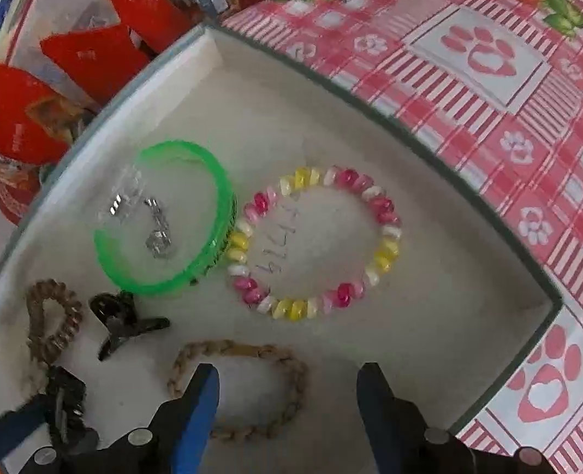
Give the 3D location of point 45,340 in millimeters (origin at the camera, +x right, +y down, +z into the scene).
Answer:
(-150, 56, 156)

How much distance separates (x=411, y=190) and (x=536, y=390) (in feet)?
0.35

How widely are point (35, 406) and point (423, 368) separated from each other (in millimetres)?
190

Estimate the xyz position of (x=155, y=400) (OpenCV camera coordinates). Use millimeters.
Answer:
(-66, 77, 138)

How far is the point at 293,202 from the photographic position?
146 mm

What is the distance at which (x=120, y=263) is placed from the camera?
6.04 inches

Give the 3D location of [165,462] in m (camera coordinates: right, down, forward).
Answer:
(-0.031, 0.053, 0.063)

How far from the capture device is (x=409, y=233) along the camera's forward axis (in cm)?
13.3

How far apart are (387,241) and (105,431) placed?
17.3 centimetres

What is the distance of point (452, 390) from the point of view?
0.11 m

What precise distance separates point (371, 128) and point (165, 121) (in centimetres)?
11.9

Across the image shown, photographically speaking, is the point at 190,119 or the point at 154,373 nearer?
the point at 154,373

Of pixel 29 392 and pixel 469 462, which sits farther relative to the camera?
pixel 29 392

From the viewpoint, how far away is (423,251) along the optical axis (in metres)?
0.13

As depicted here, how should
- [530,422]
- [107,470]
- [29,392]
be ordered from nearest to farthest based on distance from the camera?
[107,470] < [530,422] < [29,392]

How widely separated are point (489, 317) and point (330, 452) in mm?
88

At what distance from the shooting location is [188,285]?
14.6 centimetres

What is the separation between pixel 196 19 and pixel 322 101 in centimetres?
44.6

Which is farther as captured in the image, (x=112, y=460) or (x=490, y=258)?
(x=490, y=258)

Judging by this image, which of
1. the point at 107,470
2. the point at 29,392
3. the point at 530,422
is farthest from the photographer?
the point at 29,392

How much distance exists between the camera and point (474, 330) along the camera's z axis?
11.9 cm

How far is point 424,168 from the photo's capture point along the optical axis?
0.12m

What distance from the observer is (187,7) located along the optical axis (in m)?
0.41
